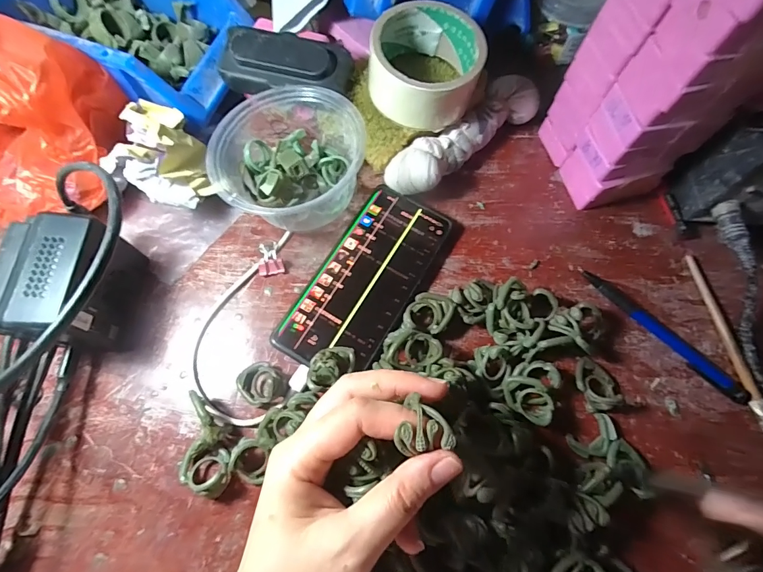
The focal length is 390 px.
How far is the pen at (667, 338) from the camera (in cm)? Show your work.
Edges: (582, 269), (747, 401)
Actual span parallel to the image plane ≈ 16.5 cm
Span in pixels = √((747 − 582)² + (401 − 269)²) = 211 px
Distance = focal length × actual span / span in pixels = 390 × 16.5 / 211 = 30.5 cm
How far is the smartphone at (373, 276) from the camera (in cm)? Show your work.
Edges: (419, 203), (303, 365)
Actual span parallel to the image plane ≈ 15.9 cm
Span in pixels = √((419 − 303)² + (365 − 203)²) = 199 px
Distance = focal length × actual span / span in pixels = 390 × 15.9 / 199 = 31.2 cm
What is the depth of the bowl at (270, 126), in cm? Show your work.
Edges: (205, 158), (364, 158)
Actual span parallel to the image plane ≈ 12.7 cm
Span in pixels = 364 − 205 = 159 px
Distance = focal length × actual span / span in pixels = 390 × 12.7 / 159 = 31.2 cm
